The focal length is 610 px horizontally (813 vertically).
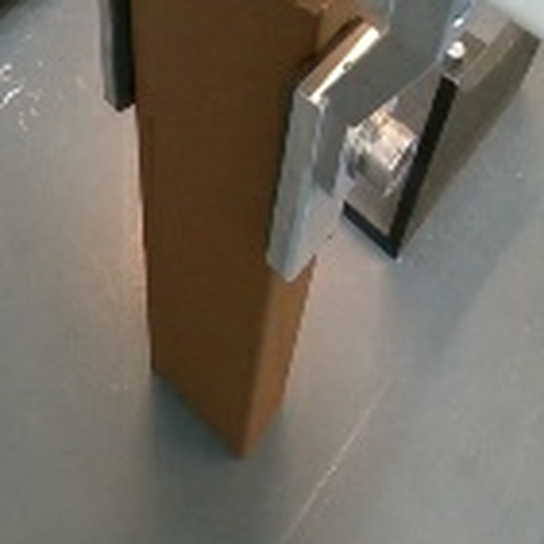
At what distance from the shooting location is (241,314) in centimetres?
17.7

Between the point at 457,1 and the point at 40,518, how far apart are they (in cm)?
18.4

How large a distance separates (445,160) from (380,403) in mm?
80

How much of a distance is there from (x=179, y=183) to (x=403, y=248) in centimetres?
14.4

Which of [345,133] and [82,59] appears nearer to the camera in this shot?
[345,133]

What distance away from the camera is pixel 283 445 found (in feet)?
0.76

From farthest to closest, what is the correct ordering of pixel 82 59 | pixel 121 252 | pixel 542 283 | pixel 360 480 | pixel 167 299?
pixel 82 59 → pixel 542 283 → pixel 121 252 → pixel 360 480 → pixel 167 299

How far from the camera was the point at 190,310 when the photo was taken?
0.640ft

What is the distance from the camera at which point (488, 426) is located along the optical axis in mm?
248

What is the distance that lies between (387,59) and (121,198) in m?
0.19

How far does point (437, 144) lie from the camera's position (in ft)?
0.78

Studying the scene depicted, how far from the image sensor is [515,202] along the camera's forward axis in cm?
30.2

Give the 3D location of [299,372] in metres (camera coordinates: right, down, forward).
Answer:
(0.010, 0.030, 0.247)

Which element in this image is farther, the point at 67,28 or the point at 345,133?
the point at 67,28

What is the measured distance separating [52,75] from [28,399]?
141 mm

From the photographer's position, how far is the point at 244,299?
0.17 m

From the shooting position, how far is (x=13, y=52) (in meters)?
0.31

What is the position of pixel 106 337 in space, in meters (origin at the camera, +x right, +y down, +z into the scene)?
(-0.068, 0.020, 0.242)

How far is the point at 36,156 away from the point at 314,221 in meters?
0.19

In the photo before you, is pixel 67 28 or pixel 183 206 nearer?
pixel 183 206

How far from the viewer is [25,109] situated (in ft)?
0.95

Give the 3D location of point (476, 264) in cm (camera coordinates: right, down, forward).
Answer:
(8.9, -0.3, 28.3)

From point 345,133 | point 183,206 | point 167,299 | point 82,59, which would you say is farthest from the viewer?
point 82,59
